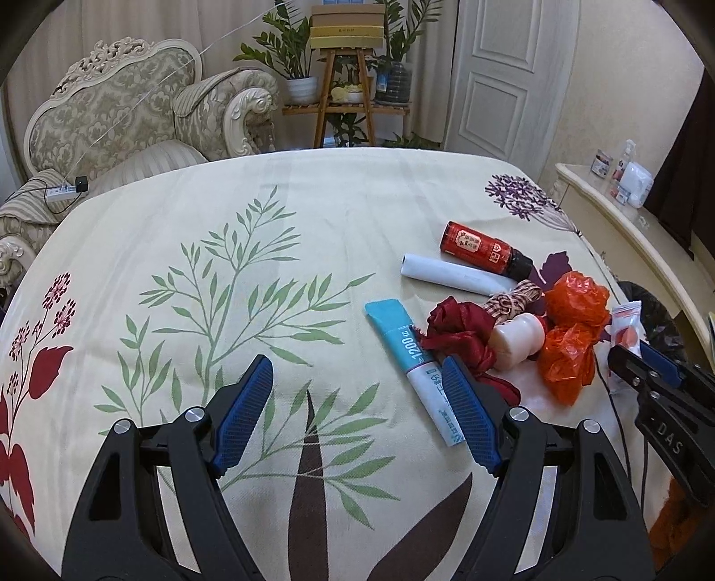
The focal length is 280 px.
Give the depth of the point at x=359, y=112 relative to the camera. 105.6 centimetres
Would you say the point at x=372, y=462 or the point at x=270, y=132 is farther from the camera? the point at x=270, y=132
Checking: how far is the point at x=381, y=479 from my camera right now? 10.4 centimetres
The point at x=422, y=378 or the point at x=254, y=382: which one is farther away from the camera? the point at x=422, y=378
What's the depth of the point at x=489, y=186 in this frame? 27.9 centimetres
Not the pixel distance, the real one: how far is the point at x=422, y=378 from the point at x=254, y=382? 7.9 centimetres
